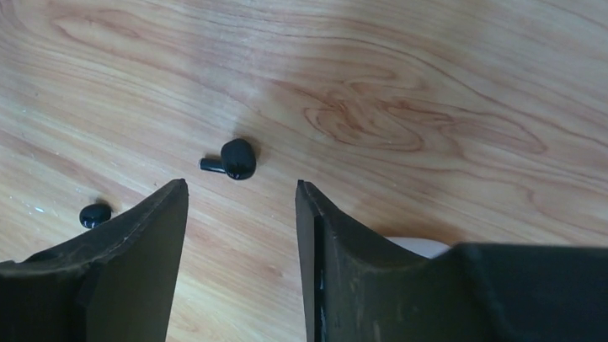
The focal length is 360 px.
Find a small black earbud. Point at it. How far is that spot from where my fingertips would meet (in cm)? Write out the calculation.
Where the fingertips would meet: at (237, 188), depth ≈ 14.9 cm
Small black earbud: at (236, 162), depth ≈ 15.9 cm
Ahead = object depth − fingertip depth = 15.9 − 14.9 = 1.0 cm
Right of the fingertips ≈ -0.1 cm
Down from the fingertips ≈ -1.0 cm
Total distance = √(ahead² + right² + down²) = √(1.0² + (-0.1)² + (-1.0)²) = 1.4 cm
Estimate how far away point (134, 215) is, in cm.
10.3
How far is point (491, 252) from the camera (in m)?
0.033
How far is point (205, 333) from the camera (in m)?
0.256
